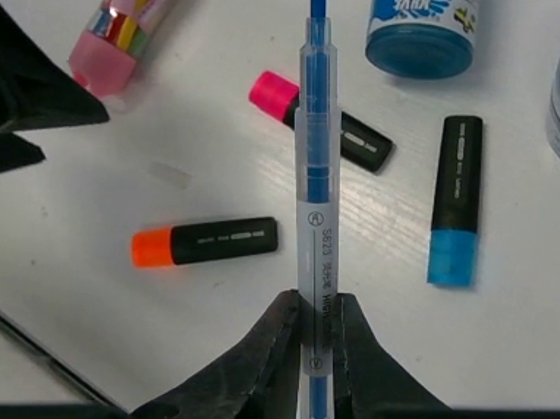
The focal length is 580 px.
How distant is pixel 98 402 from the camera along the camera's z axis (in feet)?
1.393

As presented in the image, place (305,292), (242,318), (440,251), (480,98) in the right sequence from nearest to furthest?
(305,292)
(440,251)
(480,98)
(242,318)

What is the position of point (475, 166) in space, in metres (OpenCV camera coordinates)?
(0.117, -0.026, 0.336)

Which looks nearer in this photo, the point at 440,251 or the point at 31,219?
the point at 440,251

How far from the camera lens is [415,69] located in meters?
0.356

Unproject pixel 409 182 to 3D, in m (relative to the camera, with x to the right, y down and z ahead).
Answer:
(0.083, -0.017, 0.361)

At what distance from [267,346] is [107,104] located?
400 mm

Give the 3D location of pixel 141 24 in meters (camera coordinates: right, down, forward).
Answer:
(-0.100, -0.135, 0.437)

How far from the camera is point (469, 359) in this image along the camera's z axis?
32.7 centimetres

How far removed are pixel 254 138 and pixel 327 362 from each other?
1.071 ft

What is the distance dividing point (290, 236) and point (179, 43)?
0.179 metres

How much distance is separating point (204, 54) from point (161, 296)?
0.180 meters

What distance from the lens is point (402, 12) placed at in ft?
1.039

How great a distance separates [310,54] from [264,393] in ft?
0.239

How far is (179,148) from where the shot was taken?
0.433m

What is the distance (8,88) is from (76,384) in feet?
0.777

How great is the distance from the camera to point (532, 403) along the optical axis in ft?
1.014

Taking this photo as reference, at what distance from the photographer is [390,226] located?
361mm

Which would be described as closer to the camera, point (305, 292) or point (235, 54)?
point (305, 292)

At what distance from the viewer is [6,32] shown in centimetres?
31.1

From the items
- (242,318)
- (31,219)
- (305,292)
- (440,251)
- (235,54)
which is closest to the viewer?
(305,292)

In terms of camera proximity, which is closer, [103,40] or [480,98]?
[480,98]

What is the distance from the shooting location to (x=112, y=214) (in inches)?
17.52
